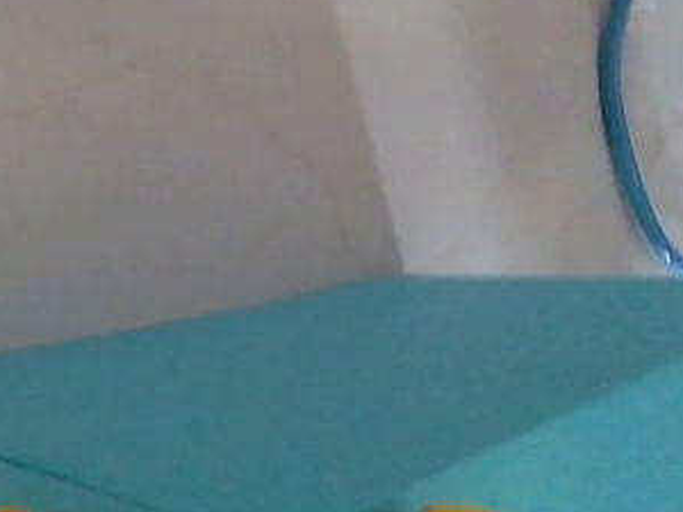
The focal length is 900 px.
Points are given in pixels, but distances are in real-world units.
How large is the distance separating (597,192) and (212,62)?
23.3 centimetres

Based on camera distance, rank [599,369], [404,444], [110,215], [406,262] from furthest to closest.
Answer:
[406,262]
[110,215]
[599,369]
[404,444]

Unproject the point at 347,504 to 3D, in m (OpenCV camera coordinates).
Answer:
(0.000, 0.026, 0.097)

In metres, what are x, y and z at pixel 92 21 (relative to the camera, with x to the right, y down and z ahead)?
(-0.062, -0.058, 0.215)

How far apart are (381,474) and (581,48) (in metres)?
0.340

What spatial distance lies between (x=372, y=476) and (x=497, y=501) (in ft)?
0.065

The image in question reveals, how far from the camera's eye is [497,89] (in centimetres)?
35.8

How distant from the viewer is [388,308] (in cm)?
23.7

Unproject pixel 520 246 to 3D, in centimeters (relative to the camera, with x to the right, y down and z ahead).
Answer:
(7.0, -0.4, 37.3)

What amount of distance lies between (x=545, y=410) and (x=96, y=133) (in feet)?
0.440

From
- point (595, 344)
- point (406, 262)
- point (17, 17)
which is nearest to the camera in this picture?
point (595, 344)

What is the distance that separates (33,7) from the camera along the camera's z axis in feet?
0.664

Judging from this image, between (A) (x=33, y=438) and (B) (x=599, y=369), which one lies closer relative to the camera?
(A) (x=33, y=438)

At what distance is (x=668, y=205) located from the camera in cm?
48.2

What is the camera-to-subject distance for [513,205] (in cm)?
36.9

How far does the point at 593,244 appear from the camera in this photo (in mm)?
420

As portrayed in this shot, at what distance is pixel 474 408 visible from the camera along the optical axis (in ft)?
0.439

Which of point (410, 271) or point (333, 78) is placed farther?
point (410, 271)

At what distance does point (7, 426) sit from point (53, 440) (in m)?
0.014

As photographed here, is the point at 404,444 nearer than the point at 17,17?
Yes

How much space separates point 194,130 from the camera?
9.50 inches

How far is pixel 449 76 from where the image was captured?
333mm

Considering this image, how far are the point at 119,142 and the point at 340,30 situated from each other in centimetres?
9.5
